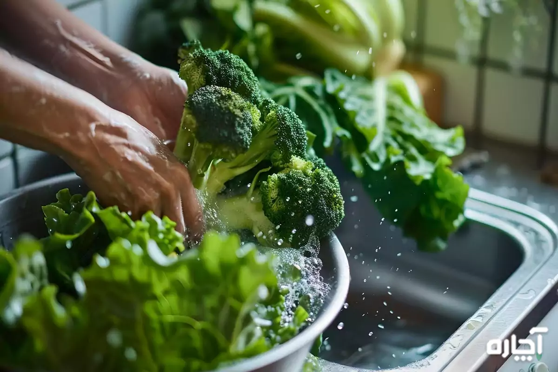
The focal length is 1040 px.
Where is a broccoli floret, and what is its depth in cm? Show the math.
Pixel: (287, 206)
Edges: (221, 220), (340, 193)
Size in pixels = sqrt((340 - 221)**2 + (220 - 193)**2) = 122 px
Physical size ~ 10.0 cm
Depth = focal length * physical size / size in pixels = 1040 * 10.0 / 122 = 85.2 cm
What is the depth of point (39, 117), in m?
0.794
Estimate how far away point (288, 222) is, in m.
0.850
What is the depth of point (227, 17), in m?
1.114
